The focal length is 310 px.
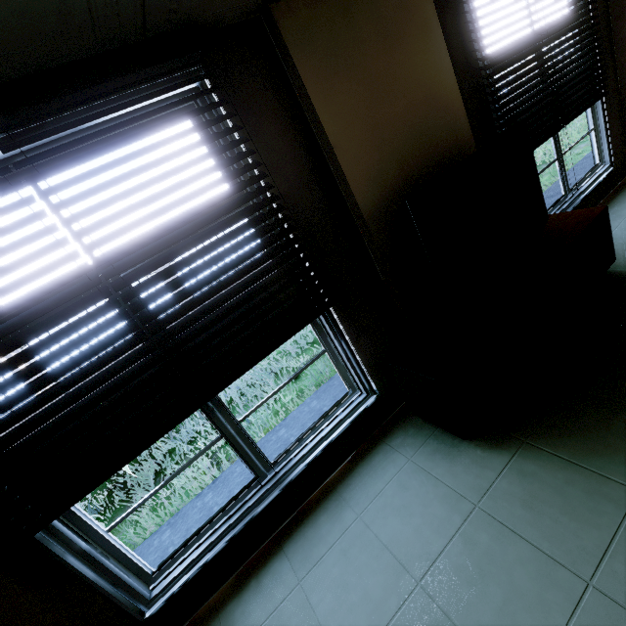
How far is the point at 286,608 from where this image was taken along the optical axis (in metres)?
1.75

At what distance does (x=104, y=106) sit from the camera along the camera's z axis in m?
1.49

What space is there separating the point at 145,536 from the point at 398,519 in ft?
9.81

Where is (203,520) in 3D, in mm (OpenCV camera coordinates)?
(-1081, 2060, 3102)

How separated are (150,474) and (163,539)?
1.08m

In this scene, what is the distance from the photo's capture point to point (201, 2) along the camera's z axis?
1.46 metres

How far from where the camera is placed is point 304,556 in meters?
1.95

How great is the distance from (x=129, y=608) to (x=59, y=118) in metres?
2.57

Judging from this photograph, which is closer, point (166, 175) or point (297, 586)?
point (166, 175)

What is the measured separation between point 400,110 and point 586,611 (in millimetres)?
2815

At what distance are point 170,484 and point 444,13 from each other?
5.53 metres

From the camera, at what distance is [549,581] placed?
1347 mm

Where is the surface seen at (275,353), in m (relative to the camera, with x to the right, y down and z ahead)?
(-0.70, 0.76, 5.84)

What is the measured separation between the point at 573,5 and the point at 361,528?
5.06 metres

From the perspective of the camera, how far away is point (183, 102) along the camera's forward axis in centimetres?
161

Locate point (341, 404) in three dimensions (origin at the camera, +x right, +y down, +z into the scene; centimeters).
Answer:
(22, 70, 238)

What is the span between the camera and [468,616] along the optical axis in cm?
138

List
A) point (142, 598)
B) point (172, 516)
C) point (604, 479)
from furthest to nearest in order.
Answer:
1. point (172, 516)
2. point (142, 598)
3. point (604, 479)

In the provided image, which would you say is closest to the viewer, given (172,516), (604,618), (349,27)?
(604,618)

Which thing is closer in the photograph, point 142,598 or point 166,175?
point 166,175

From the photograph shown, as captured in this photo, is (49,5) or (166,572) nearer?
(49,5)

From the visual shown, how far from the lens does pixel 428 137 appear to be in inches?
92.5

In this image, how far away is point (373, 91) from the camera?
2.08 metres
